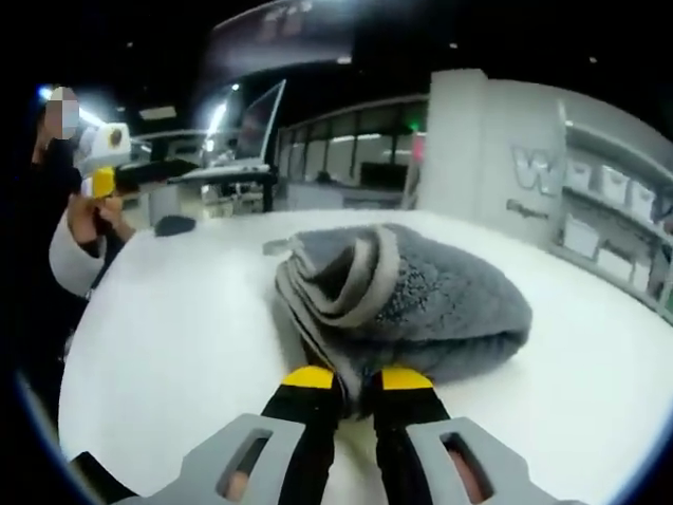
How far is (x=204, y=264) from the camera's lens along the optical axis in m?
0.269

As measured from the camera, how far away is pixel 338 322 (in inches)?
3.60

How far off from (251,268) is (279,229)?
204 millimetres

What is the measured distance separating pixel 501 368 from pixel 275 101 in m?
0.648

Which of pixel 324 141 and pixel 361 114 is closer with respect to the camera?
pixel 361 114

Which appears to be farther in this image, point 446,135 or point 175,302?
point 446,135

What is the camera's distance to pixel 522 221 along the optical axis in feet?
5.828

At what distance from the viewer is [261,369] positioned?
12.9cm

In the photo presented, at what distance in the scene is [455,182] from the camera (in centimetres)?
218.2

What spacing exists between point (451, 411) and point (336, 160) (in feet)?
15.981

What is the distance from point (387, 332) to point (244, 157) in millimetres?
681

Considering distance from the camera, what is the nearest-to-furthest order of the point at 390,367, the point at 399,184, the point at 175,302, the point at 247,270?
the point at 390,367 → the point at 175,302 → the point at 247,270 → the point at 399,184

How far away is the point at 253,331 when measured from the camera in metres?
0.164

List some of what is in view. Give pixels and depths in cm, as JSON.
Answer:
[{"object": "towel", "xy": [421, 300], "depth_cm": 8.8}, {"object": "white table", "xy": [178, 337], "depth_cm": 13.7}]

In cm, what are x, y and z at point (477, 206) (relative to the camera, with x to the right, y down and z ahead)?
(159.4, -54.5, 217.2)

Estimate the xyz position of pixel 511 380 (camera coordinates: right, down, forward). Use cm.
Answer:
(13.6, 10.0, 11.4)

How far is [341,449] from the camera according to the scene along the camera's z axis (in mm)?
80

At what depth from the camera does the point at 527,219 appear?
1723 millimetres
